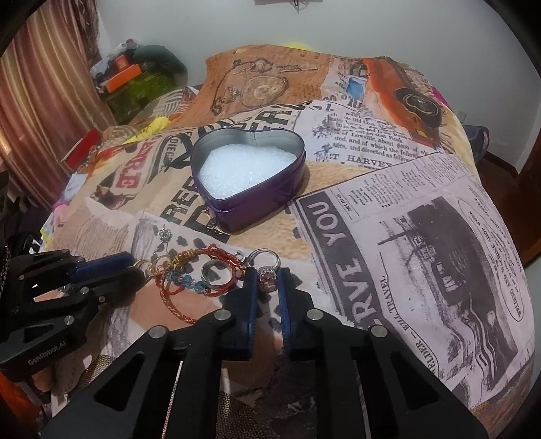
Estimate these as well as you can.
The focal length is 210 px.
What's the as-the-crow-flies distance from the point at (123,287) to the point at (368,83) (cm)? 67.7
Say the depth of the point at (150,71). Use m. 1.078
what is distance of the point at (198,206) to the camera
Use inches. 6.9
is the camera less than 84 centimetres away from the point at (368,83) Yes
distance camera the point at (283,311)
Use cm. 8.5
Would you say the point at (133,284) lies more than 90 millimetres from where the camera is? Yes
